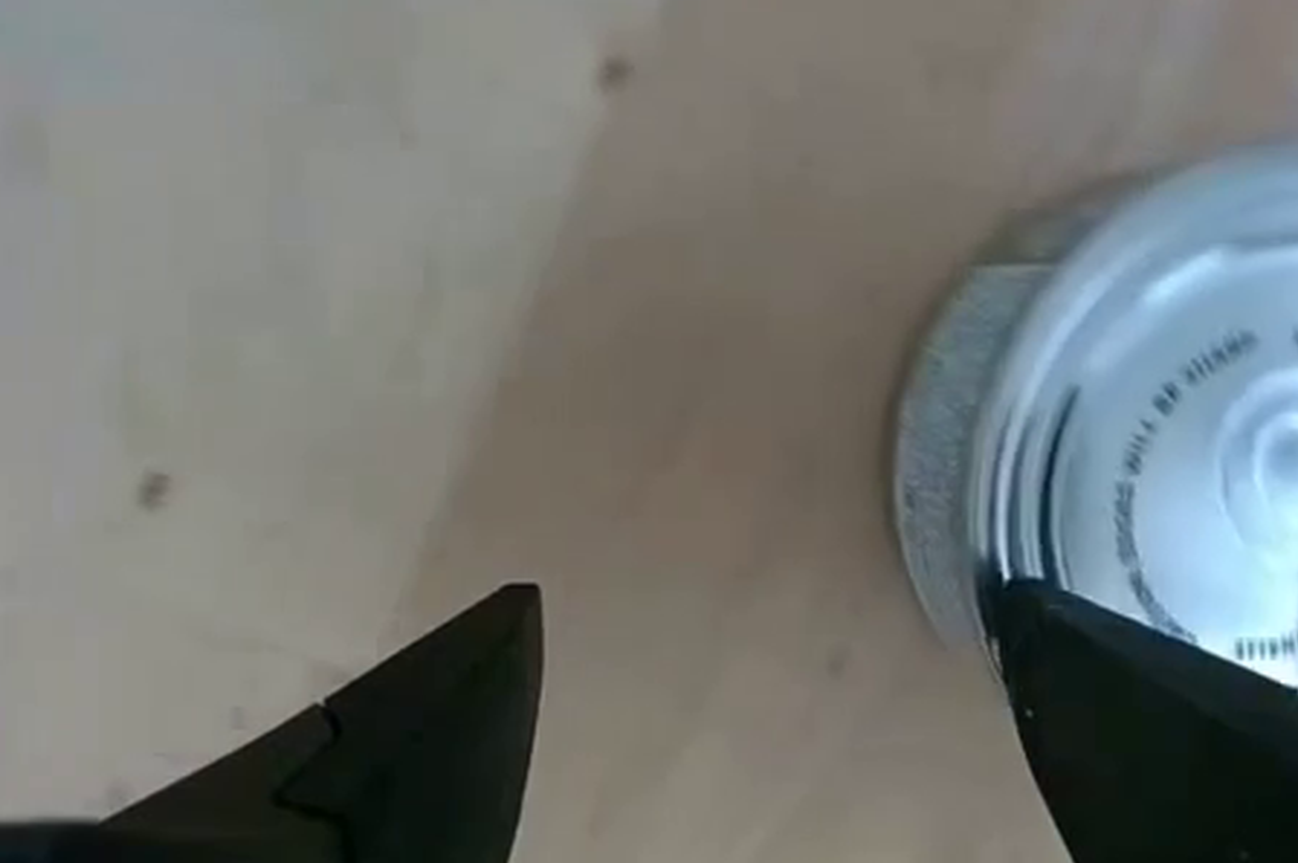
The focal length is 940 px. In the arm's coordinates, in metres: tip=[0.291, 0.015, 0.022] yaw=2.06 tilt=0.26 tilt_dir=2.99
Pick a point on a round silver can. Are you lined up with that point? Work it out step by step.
Round silver can: at (1253, 427)
Going straight down, the gripper lands at: (719, 547)
Offset right in the picture ≈ 0.064 m
Offset up in the picture ≈ 0.020 m
Picture right, in the arm's axes = (cos(yaw), sin(yaw)) = (cos(2.06), sin(2.06)) = (-0.470, 0.883)
Picture up, in the arm's axes = (-sin(yaw), cos(yaw)) = (-0.883, -0.470)
Move = offset right · picture right + offset up · picture up = 0.064 · (-0.470, 0.883) + 0.020 · (-0.883, -0.470) = (-0.048, 0.047) m
New position = tip + move = (0.291, 0.015) + (-0.048, 0.047) = (0.243, 0.062) m
Length of the move = √((-0.048)² + 0.047²) = 0.067 m
Lined up (within 0.02 m)? 0.067 ≥ 0.02, so no
